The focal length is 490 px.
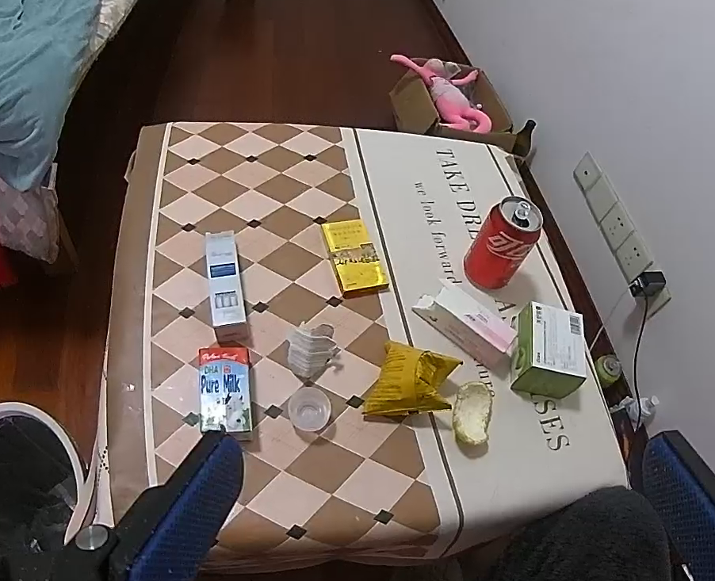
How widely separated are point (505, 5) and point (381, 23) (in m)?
0.68

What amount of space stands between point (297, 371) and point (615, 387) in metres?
0.84

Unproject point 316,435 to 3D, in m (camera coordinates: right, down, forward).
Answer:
(-0.042, 0.140, 0.458)

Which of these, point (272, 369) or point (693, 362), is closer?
point (272, 369)

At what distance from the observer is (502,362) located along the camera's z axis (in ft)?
1.76

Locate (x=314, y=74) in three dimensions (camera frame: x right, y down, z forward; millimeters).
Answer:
(-171, -743, 1573)

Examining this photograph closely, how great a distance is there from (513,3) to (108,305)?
4.856 feet

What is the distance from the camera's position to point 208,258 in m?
0.51

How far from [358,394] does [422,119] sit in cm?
97.6

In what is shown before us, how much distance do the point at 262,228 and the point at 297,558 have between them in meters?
0.38

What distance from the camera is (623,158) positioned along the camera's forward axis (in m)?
0.96

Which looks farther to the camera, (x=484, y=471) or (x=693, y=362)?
(x=693, y=362)

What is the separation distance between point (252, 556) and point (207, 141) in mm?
537

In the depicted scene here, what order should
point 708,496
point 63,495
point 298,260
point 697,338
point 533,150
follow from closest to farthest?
point 708,496
point 298,260
point 63,495
point 697,338
point 533,150

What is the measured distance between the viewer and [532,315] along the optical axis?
509 millimetres

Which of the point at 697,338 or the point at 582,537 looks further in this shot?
the point at 697,338

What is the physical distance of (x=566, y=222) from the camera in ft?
3.90

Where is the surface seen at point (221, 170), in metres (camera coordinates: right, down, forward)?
(-0.188, -0.160, 0.631)

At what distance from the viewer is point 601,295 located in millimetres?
1063

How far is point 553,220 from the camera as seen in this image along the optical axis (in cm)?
123.9

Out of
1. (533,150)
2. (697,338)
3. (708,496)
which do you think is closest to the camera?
(708,496)

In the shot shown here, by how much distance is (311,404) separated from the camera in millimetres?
453

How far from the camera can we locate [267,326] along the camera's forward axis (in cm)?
51.7
